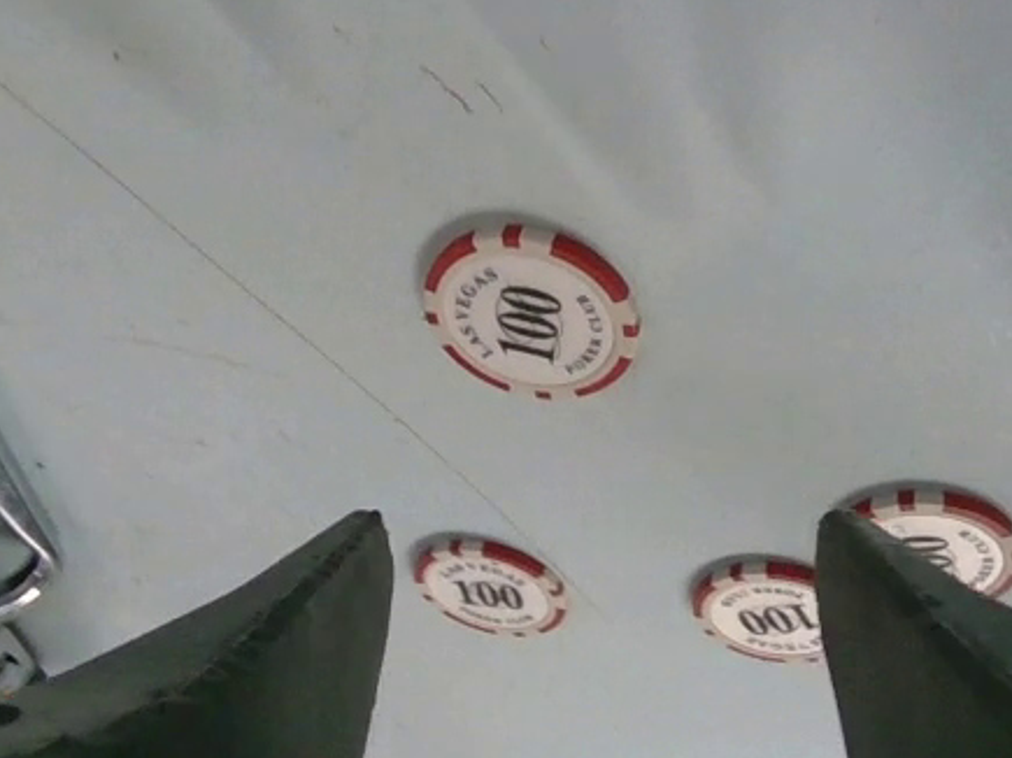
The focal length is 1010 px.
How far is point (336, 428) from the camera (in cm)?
22.3
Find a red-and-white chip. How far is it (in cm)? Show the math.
Location: (531, 312)
Opposite edges: (423, 285), (639, 336)
Size in pixels = √((639 - 423)² + (336 - 285)²) = 222 px
Real size ≈ 4.0 cm
Distance from the camera = focal length · real size / size in pixels = 1010 · 4.0 / 222 = 18.2 cm
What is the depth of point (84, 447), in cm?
25.0
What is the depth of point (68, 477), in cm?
26.3
